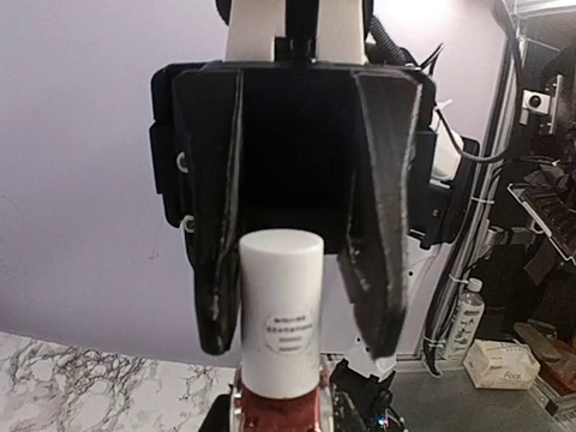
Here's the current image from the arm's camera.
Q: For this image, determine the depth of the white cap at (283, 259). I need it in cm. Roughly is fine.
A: about 7 centimetres
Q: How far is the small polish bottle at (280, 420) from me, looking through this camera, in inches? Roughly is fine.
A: about 3 inches
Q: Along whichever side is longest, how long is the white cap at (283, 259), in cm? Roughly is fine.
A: about 3 centimetres
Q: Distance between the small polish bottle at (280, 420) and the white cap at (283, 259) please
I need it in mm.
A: about 32 millimetres
